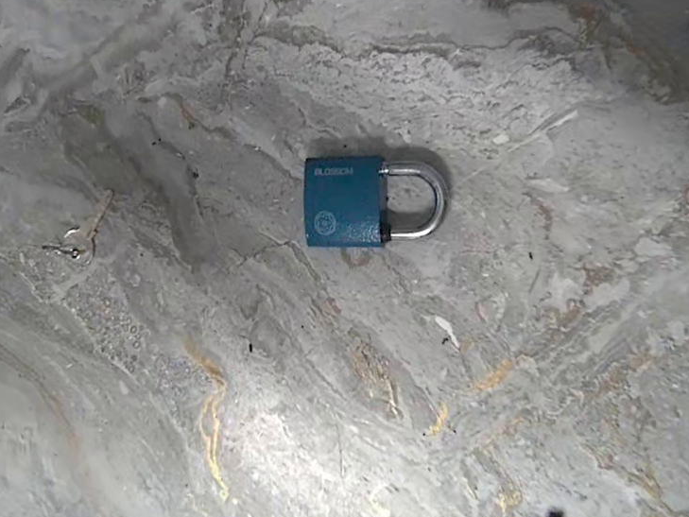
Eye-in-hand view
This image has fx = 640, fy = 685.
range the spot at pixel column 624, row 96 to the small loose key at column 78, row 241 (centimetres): 26.8
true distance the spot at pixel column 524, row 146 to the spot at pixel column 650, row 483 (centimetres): 13.0
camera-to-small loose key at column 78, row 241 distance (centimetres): 33.0
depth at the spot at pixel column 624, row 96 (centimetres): 25.5
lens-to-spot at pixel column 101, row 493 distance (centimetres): 33.0
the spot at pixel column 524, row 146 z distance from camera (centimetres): 26.6
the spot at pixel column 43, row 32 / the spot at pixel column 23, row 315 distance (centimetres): 14.8
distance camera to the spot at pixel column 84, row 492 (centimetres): 33.3
